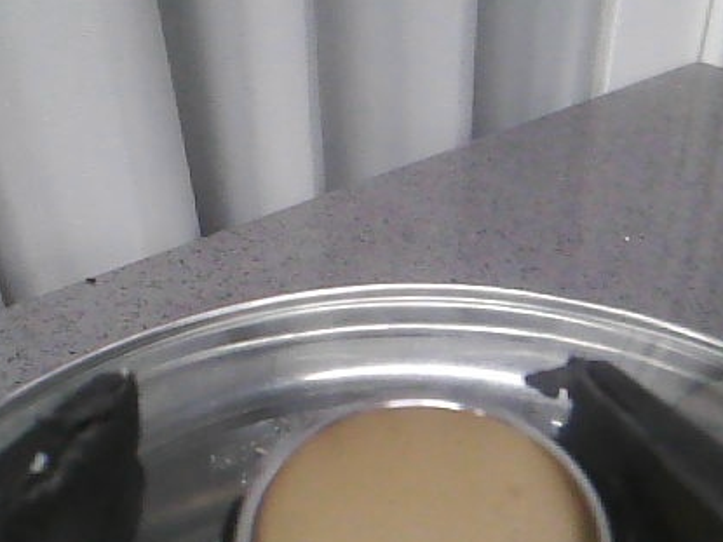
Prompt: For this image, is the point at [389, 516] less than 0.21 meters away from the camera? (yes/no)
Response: Yes

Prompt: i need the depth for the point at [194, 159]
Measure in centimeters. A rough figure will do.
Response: 51 centimeters

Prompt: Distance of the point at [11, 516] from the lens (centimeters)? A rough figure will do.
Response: 8 centimeters

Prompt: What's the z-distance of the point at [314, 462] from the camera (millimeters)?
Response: 100 millimeters

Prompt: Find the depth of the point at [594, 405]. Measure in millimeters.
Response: 102 millimeters

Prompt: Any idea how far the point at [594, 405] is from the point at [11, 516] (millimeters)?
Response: 63 millimeters

